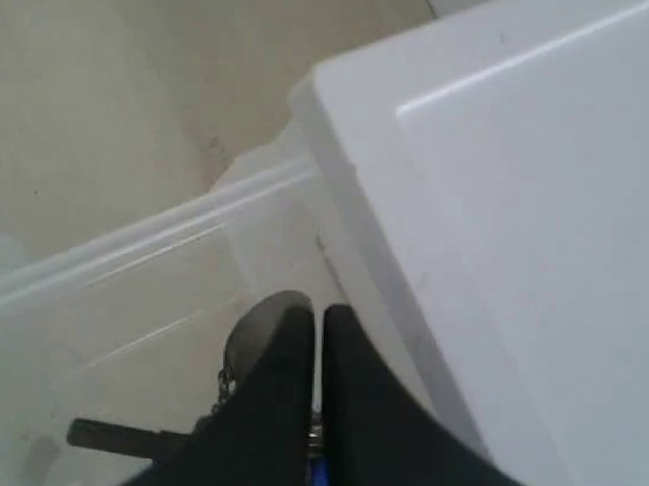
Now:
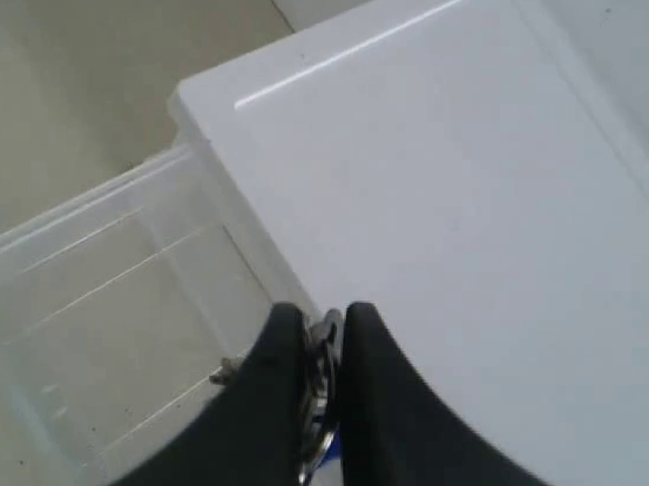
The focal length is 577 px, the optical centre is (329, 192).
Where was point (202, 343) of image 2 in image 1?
hidden
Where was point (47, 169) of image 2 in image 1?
[114, 140]
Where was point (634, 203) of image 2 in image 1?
out of view
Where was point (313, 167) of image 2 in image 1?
[502, 220]
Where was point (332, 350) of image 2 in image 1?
on the gripper
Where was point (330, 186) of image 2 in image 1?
[524, 253]
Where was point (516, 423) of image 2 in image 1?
out of view
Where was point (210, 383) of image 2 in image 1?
hidden
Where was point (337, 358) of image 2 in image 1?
on the gripper
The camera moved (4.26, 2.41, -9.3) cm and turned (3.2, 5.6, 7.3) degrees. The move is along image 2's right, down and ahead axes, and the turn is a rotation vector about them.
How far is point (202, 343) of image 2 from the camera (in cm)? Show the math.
In image 1: hidden, so can't triangulate
Depth by eye: about 45.3 cm
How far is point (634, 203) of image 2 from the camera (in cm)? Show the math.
In image 1: out of view, so can't triangulate
Depth by eye: about 35.2 cm
